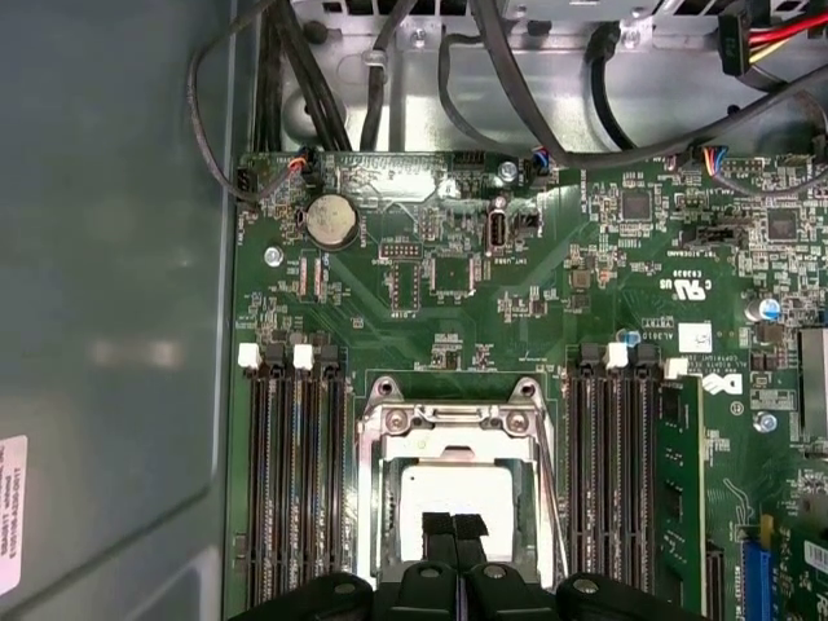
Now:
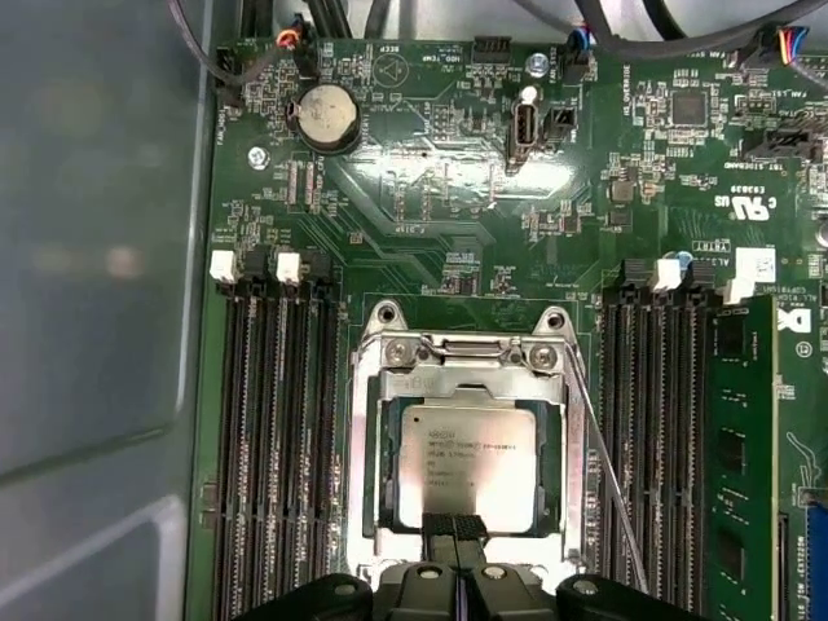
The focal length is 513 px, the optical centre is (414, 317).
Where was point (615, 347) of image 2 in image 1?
[577, 412]
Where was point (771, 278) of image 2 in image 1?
[708, 349]
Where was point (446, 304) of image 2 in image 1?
[436, 378]
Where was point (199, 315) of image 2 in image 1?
[228, 391]
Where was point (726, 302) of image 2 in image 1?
[666, 376]
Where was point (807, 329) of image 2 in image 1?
[739, 391]
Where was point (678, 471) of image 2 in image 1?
[632, 515]
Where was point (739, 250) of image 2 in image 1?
[681, 325]
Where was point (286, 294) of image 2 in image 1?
[301, 376]
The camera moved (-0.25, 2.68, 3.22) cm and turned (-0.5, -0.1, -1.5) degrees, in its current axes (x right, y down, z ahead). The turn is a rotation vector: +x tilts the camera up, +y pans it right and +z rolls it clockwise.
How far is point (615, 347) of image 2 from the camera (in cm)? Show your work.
Same point in image 1: (577, 412)
Lens distortion: small
Without the rotation = (577, 412) rotated by (0.5, 0.1, 1.5) degrees = (575, 412)
Parallax in y = 412 − 347 = 65 px
Pixels from centre = 412 − 317 = 95 px
Depth = (focal length × move down − pixels from centre × move ahead) / parallax = (513 × 2.68 − 95 × 3.22) / 65 = (1374.84 − 305.9) / 65 = 1068.94 / 65 = 16.4 cm
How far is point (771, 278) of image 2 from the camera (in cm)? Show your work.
Same point in image 1: (708, 349)
Lens distortion: small
Without the rotation = (708, 349) rotated by (0.5, 0.1, 1.5) degrees = (708, 352)
Parallax in y = 352 − 278 = 74 px
Pixels from centre = 352 − 317 = 35 px
Depth = (focal length × move down − pixels from centre × move ahead) / parallax = (513 × 2.68 − 35 × 3.22) / 74 = (1374.84 − 112.7) / 74 = 1262.14 / 74 = 17.1 cm
